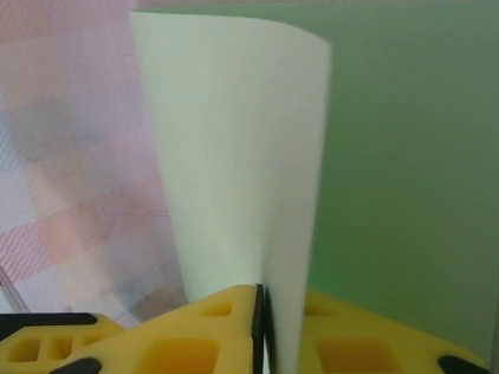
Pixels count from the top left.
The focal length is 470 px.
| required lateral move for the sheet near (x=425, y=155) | right |
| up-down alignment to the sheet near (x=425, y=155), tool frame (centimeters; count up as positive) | 3.8 |
